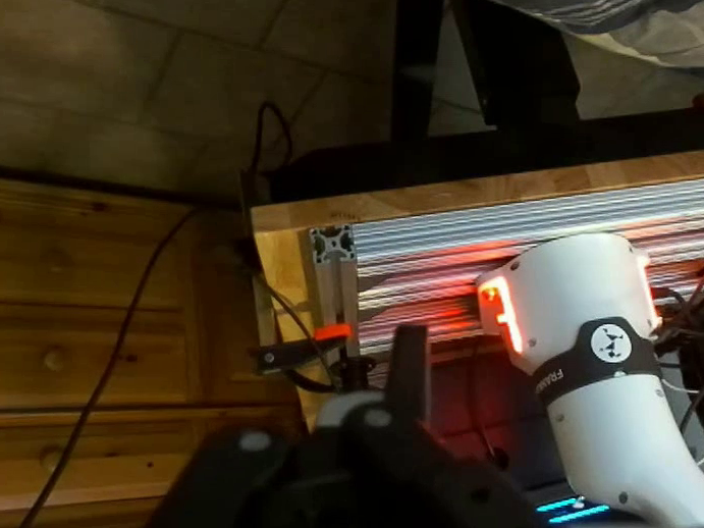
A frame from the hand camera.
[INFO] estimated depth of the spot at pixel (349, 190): 0.688 meters
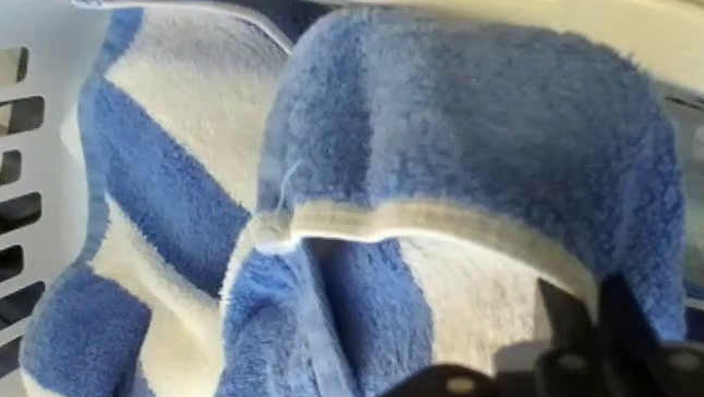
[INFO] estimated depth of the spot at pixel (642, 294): 0.161 meters
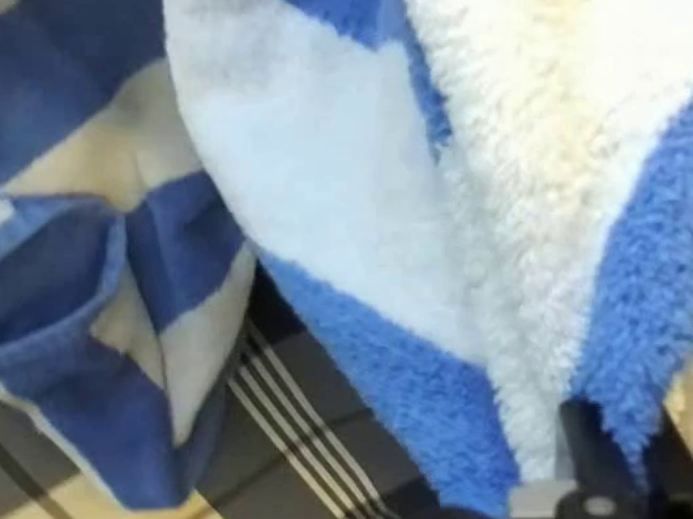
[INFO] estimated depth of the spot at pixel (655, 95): 0.155 meters
